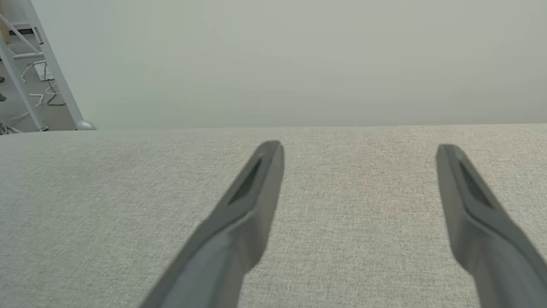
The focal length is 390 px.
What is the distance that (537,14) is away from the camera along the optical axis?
0.504 meters

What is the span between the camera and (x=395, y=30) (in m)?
0.592

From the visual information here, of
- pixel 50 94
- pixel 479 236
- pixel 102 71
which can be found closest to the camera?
pixel 479 236

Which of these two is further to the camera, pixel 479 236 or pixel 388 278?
pixel 388 278

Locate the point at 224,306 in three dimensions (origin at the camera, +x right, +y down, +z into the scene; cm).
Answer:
(-0.9, 2.8, 7.7)

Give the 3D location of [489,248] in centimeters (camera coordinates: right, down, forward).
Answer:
(4.2, 1.9, 7.1)

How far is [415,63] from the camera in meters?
0.612

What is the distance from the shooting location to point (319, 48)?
0.655 metres

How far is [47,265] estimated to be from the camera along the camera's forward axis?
35.3 cm

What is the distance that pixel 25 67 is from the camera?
2.464m

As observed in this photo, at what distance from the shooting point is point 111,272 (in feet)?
1.087

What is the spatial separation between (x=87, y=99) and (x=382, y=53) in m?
0.648

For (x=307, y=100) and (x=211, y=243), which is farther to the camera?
(x=307, y=100)

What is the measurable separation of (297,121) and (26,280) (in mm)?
502

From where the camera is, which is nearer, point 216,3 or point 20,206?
point 20,206

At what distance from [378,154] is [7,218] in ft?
1.215

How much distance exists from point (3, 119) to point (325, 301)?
1.870 m

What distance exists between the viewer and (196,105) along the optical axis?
2.680 feet

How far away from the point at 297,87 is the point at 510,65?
1.222 ft

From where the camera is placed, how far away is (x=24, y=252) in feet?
1.224

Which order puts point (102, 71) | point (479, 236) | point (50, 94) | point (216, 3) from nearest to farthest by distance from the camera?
point (479, 236), point (216, 3), point (102, 71), point (50, 94)

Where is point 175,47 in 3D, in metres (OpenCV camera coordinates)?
(-0.182, -0.201, 0.754)
